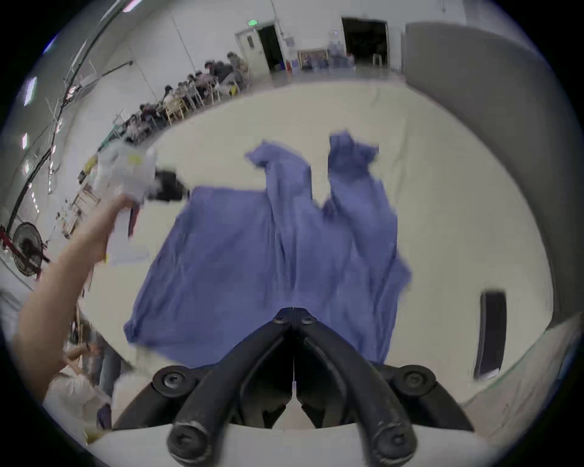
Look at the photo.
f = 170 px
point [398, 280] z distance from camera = 21.1 centimetres
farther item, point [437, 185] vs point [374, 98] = Point [374, 98]
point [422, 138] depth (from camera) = 37.4 centimetres
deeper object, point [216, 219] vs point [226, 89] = Point [226, 89]
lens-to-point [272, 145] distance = 42.5 centimetres
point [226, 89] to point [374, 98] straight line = 444.0 centimetres
